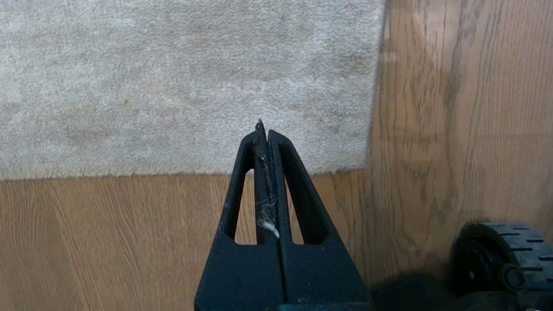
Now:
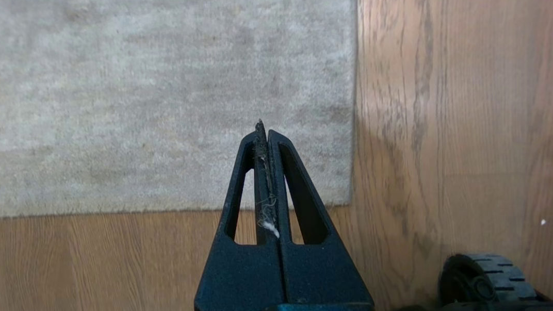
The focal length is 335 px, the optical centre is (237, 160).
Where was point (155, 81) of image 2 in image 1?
[134, 21]
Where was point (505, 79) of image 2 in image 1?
out of view
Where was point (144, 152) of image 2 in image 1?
[127, 110]
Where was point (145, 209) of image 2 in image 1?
[134, 173]
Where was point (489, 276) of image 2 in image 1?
[516, 254]
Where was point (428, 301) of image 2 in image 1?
[439, 265]
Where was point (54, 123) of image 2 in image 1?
[17, 75]
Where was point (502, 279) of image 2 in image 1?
[530, 259]
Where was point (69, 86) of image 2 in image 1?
[28, 29]
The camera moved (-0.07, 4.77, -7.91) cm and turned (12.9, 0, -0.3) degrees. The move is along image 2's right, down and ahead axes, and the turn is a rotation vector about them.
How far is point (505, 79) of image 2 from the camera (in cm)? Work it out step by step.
Match in image 1: out of view, so can't triangulate
Estimated depth ≈ 51.6 cm
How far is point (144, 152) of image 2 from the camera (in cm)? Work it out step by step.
Match in image 1: (127, 110)
Lens distortion: small
With the camera's turn undone = (127, 110) rotated by (-12.9, 0, 0.3) degrees = (128, 185)
Parallax in y = 185 − 152 = 33 px
Pixels from centre = 185 − 160 = 25 px
Depth = (focal length × move down − pixels from centre × move ahead) / parallax = (335 × 4.77 − 25 × (-7.91)) / 33 = (1597.95 − (-197.75)) / 33 = 1795.7 / 33 = 54.4 cm
